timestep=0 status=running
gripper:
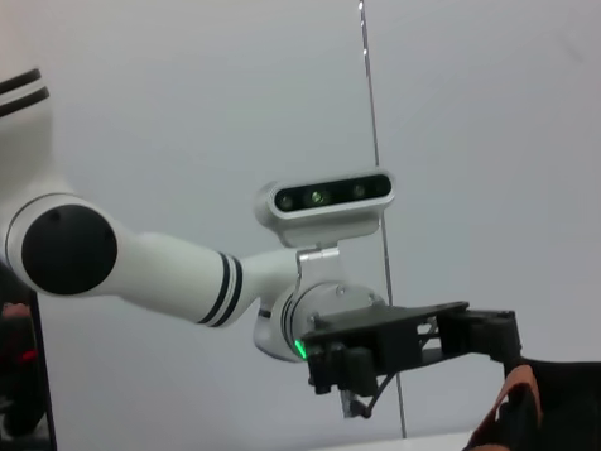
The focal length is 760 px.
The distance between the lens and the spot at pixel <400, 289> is 885 millimeters.
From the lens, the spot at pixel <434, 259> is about 884 millimeters away.
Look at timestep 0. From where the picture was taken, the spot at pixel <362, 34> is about 857 millimeters away.
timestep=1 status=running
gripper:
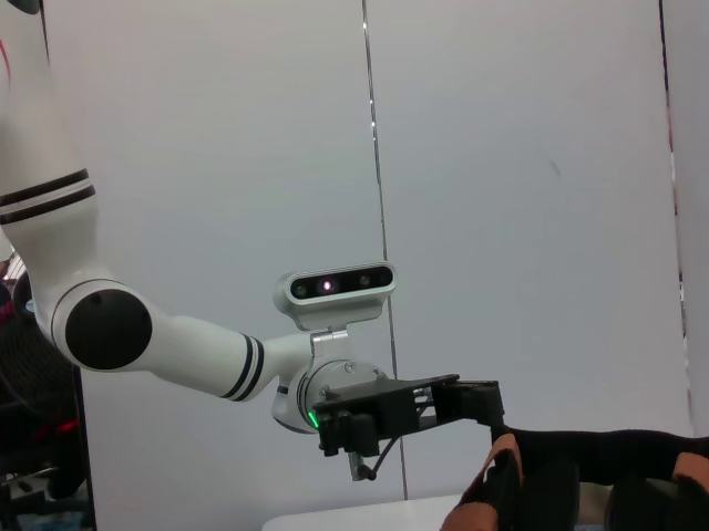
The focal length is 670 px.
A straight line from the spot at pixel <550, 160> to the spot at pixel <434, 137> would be 159 millimeters long.
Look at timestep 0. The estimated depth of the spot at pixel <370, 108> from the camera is 865 millimeters.
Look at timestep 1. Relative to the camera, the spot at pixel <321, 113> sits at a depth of 867 millimeters.
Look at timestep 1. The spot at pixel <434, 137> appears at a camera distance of 883 millimeters.
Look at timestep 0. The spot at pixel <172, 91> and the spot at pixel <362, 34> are 223 millimeters apart.
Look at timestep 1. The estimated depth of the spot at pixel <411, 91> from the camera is 878 millimeters.
